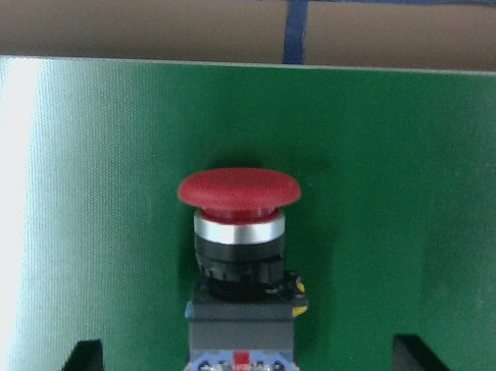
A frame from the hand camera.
[INFO] the red button at (244, 196) distance (gripper tips): 5.2 centimetres
